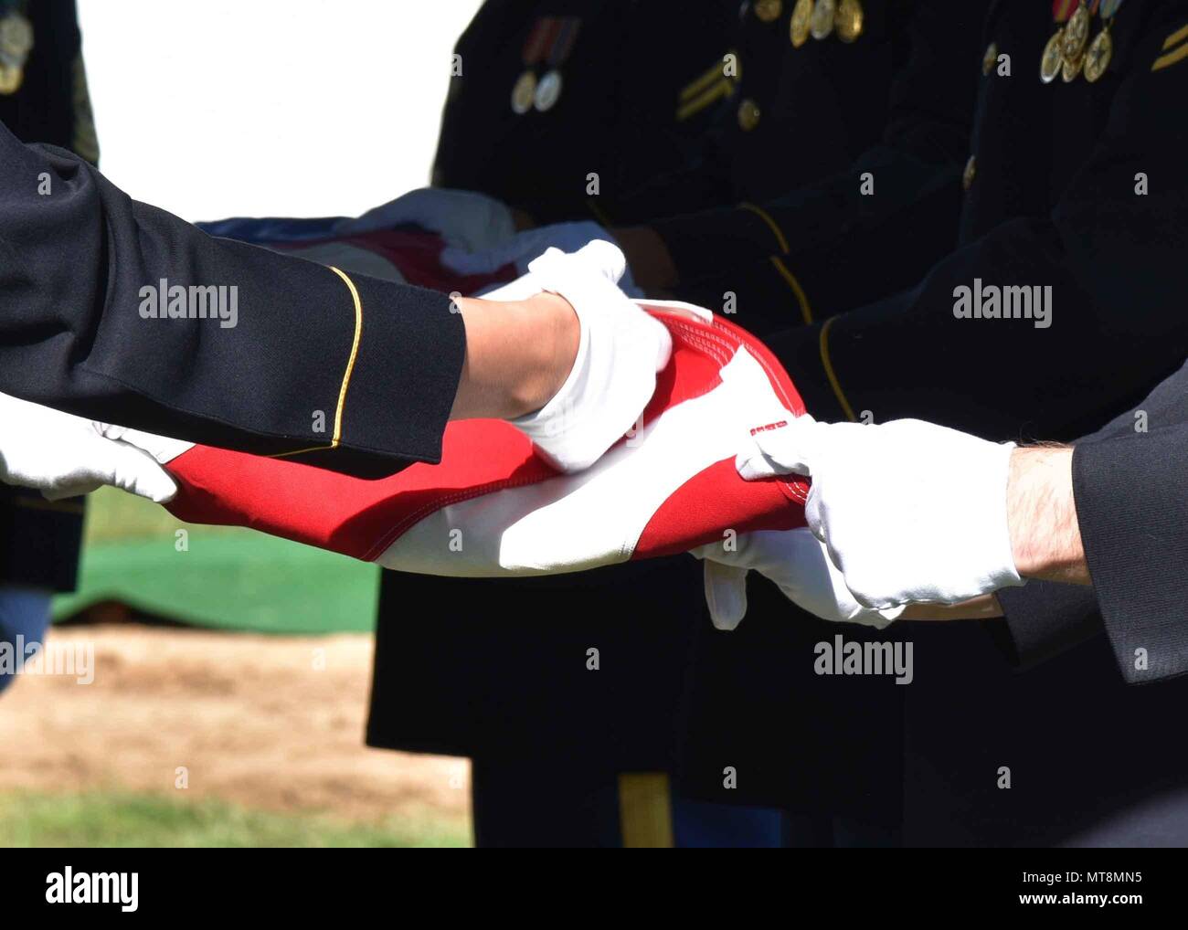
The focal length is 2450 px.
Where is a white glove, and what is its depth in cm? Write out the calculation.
Location: (899, 505)
Endpoints: (752, 436), (1021, 578)
Span in the image = sqrt((1021 - 752)^2 + (578 - 436)^2) = 304 px
True span: about 16.6 cm
Distance = focal length * true span / span in the image = 2450 * 16.6 / 304 = 133.8 cm
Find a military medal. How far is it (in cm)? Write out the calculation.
Location: (555, 63)
Endpoints: (541, 111), (570, 16)
Span in the image = sqrt((570 - 541)^2 + (111 - 16)^2) = 99 px
True span: about 8.2 cm
Distance = focal length * true span / span in the image = 2450 * 8.2 / 99 = 202.9 cm
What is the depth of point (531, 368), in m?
1.351
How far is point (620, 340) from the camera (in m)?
1.389
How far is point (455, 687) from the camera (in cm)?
206.5
